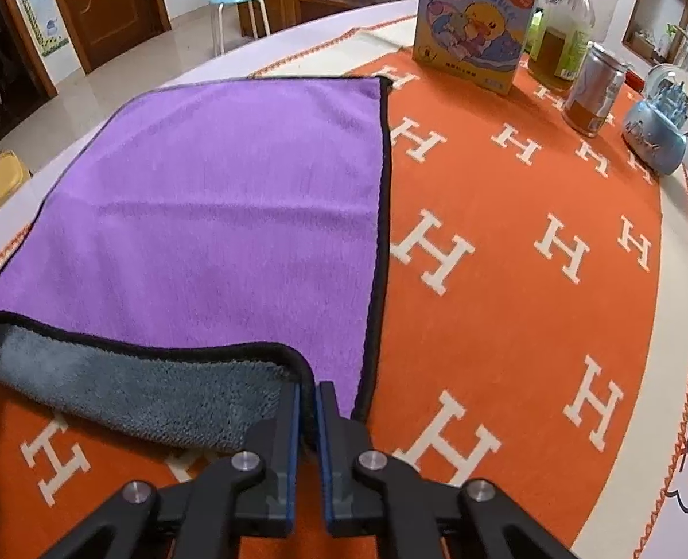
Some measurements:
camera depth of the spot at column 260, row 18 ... 184.9cm
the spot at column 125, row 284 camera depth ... 18.7cm
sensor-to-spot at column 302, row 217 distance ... 22.0cm
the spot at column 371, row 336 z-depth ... 18.2cm
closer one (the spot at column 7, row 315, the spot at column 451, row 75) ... The spot at column 7, row 315
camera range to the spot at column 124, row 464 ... 13.9cm
